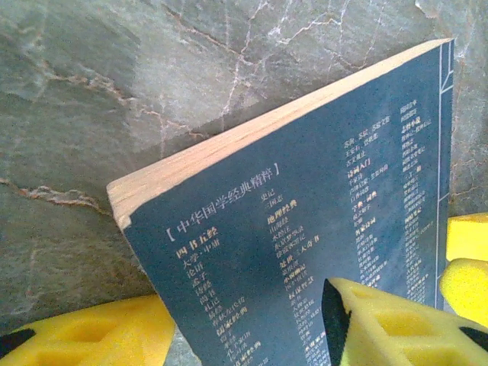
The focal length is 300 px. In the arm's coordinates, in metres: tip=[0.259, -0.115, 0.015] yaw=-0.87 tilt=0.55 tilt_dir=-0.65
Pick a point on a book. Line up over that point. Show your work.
Book: at (305, 229)
Spot straight below the gripper: (244, 294)
Gap right in the picture ≈ 0.018 m
Gap up in the picture ≈ 0.020 m
Picture right, in the arm's axes = (cos(yaw), sin(yaw)) = (cos(-0.87), sin(-0.87)) = (0.645, -0.764)
Picture up, in the arm's axes = (-sin(yaw), cos(yaw)) = (0.764, 0.645)
Move = gap right × picture right + gap up × picture up = 0.018 × (0.645, -0.764) + 0.020 × (0.764, 0.645) = (0.027, -0.001) m
Goal = tip + move = (0.259, -0.115) + (0.027, -0.001) = (0.286, -0.116) m
Distance to move = √(0.027² + (-0.001)²) = 0.027 m
Lined up before moving (within 0.02 m)? 0.027 ≥ 0.02, so no
